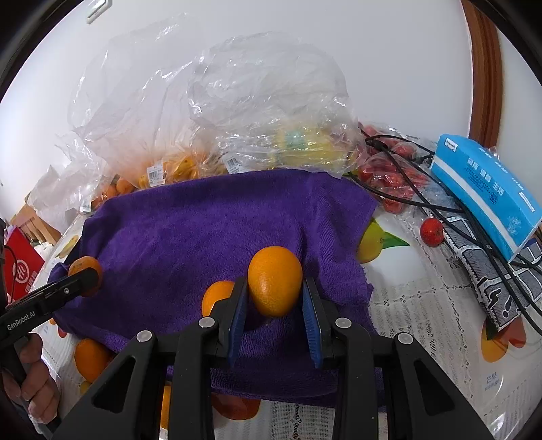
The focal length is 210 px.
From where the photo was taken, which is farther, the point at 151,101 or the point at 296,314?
the point at 151,101

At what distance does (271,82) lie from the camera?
15.2cm

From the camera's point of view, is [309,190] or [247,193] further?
[247,193]

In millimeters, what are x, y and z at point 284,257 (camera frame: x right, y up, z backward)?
(5, -15, -117)

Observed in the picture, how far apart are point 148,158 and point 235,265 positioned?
257mm

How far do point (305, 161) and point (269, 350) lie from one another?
173 mm

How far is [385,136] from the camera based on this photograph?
0.807 ft

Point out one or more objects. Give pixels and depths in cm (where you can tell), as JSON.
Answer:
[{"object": "towel", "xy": [186, 287], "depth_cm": 16.4}, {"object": "blue tissue pack", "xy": [484, 190]}, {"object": "small oval kumquat", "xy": [275, 281], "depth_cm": 10.6}, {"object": "loose red fruit", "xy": [431, 232], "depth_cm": 15.4}]

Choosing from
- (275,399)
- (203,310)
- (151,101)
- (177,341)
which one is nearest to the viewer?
(177,341)

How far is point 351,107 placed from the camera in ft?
0.50

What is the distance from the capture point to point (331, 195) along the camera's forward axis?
19.3 centimetres

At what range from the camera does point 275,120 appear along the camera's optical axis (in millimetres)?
196

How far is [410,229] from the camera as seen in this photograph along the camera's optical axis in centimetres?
17.6

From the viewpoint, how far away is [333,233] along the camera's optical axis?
0.14 meters

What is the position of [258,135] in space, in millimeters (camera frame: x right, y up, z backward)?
(-19, 105, -216)

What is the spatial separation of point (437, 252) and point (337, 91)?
171 mm

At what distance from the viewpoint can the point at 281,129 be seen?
0.20 m

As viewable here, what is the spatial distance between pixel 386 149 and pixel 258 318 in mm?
236
